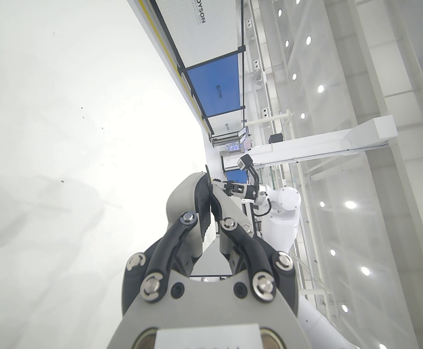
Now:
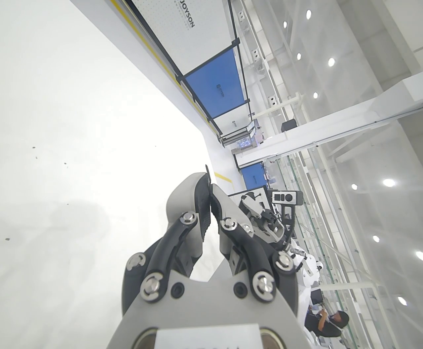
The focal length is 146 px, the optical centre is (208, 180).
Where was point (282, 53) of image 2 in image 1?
[280, 69]
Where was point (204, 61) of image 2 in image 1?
[208, 59]
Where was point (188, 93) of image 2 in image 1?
[187, 87]
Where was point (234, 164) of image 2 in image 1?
[220, 166]
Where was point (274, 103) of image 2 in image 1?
[266, 115]
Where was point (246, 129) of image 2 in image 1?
[237, 133]
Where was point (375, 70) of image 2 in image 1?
[354, 104]
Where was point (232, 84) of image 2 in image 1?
[232, 88]
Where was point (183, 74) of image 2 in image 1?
[186, 66]
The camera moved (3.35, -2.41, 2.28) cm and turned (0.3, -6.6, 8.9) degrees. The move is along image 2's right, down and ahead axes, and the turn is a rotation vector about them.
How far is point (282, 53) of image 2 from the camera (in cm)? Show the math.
Same point in image 1: (280, 69)
Lens distortion: small
Without the rotation = (280, 69) rotated by (-0.3, 6.6, -8.9) degrees = (282, 52)
Shift in y = 52 − 53 = -1 px, too small to triangulate
Depth ≈ 419.7 cm
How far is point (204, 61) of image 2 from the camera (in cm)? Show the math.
Same point in image 1: (208, 59)
Lens distortion: small
Without the rotation = (208, 59) rotated by (-0.3, 6.6, -8.9) degrees = (206, 61)
Shift in x = 206 − 204 = 2 px, too small to triangulate
Depth ≈ 181.5 cm
